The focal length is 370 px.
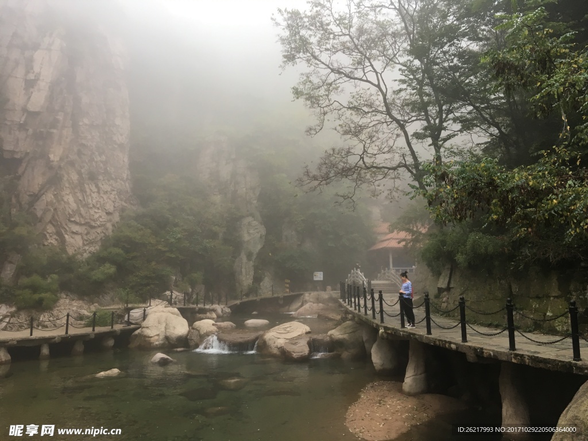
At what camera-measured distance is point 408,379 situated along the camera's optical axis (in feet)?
32.6

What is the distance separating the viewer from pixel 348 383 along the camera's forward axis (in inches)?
448

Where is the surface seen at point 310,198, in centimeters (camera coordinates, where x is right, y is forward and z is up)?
(158, 3600, 208)

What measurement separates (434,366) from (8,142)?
26501 millimetres

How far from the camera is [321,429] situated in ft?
26.7

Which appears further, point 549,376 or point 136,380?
point 136,380

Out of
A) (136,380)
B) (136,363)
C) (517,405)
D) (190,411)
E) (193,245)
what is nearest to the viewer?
(517,405)

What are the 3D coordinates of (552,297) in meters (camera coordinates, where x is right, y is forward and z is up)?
(5.73, 8.23, -1.71)

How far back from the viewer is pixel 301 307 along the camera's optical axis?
91.7ft

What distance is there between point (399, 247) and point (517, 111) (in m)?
22.5

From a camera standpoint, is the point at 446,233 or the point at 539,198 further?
the point at 446,233

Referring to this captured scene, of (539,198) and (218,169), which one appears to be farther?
(218,169)

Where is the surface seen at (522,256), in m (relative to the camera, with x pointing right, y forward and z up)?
(5.42, 8.83, -0.85)

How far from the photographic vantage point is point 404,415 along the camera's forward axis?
8.45m

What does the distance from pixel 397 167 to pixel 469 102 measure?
3.72m

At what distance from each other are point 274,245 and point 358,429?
26609 mm

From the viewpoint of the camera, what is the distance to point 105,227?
2686 cm

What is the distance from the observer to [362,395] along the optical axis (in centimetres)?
1011

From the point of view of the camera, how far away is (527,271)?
909 centimetres

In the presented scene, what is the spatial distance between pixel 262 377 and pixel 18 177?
68.2ft

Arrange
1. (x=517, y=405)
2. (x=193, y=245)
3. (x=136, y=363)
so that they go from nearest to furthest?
1. (x=517, y=405)
2. (x=136, y=363)
3. (x=193, y=245)

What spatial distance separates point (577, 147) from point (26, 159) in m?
27.9

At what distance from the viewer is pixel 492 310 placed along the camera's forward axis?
9883mm
